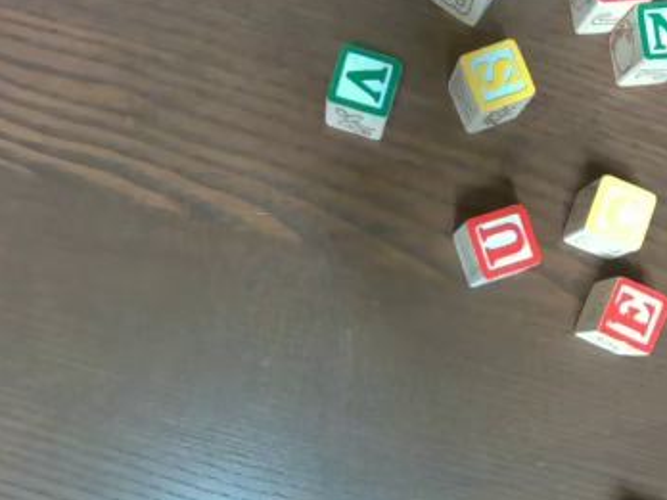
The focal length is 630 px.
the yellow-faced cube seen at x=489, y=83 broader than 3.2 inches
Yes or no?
No.

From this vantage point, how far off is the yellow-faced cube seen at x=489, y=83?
About 12 inches.

